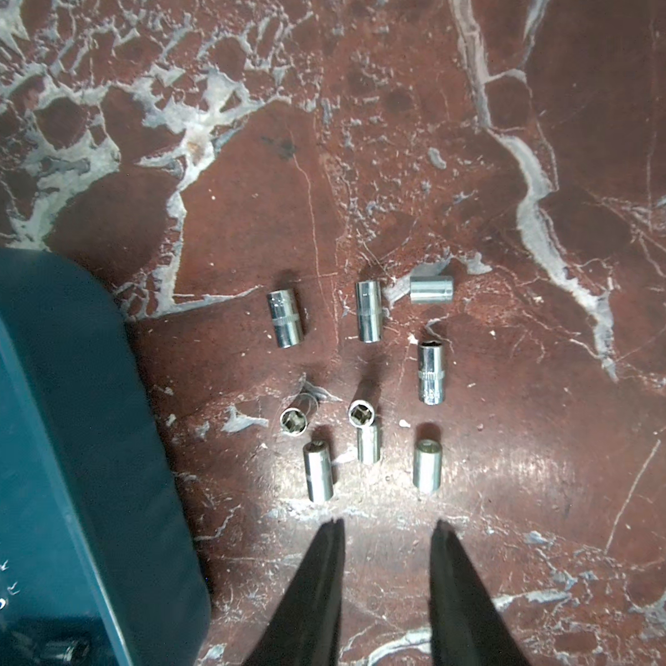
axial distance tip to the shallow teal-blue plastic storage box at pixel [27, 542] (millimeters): 81
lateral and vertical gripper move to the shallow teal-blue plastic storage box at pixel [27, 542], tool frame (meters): left by 0.213, down by 0.118
